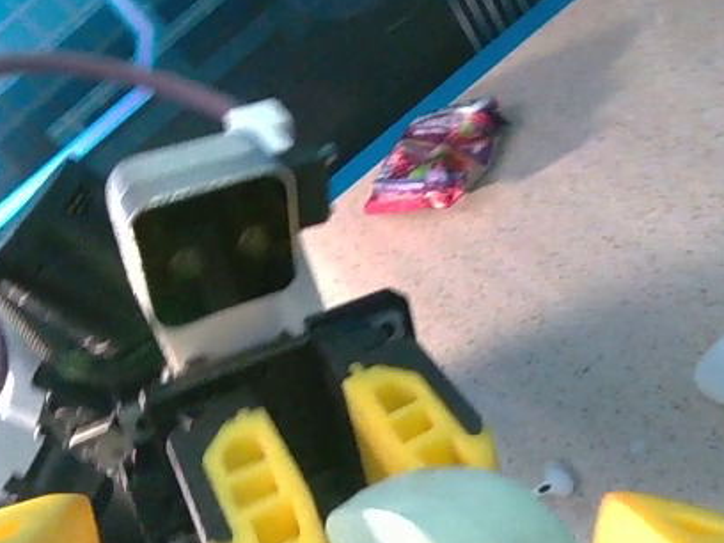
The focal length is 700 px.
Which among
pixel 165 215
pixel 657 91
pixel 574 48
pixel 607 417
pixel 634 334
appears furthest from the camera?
pixel 574 48

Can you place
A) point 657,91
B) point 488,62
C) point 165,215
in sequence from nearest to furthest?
1. point 165,215
2. point 657,91
3. point 488,62

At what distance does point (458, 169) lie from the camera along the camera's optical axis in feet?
2.032

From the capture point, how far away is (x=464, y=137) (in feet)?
2.119

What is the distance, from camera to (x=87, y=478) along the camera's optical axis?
1.578 feet

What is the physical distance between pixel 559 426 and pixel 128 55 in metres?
0.549

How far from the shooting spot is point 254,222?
0.176 m

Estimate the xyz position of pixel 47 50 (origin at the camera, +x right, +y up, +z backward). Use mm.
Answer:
(-308, 216, -664)

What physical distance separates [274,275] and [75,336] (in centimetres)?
9.6

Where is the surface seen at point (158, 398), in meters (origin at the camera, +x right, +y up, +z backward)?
(-0.057, -0.035, -0.191)

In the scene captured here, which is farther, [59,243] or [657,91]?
[657,91]

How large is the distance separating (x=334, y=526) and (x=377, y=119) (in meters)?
0.725

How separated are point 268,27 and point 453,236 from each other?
0.316m

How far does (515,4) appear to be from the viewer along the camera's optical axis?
83.2cm

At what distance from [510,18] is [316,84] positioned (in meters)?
0.252

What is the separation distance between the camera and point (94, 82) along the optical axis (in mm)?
693

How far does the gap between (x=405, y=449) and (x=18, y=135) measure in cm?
65.6

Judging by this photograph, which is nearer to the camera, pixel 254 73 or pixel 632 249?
pixel 632 249

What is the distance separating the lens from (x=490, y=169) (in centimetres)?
65.1

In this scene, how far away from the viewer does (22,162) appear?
0.699m

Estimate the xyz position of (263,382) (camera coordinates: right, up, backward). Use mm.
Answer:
(-29, -32, -201)

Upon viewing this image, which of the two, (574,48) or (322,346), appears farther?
(574,48)

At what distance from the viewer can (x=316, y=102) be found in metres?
0.791
